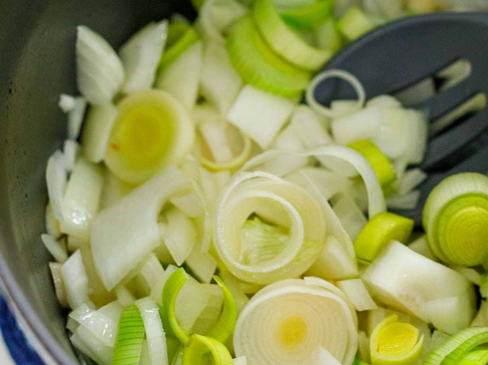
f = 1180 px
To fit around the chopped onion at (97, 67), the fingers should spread 1.3 cm.
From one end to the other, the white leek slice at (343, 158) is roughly 3.7 cm.
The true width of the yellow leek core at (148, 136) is 2.8 cm.
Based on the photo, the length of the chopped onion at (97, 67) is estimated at 2.3 cm.
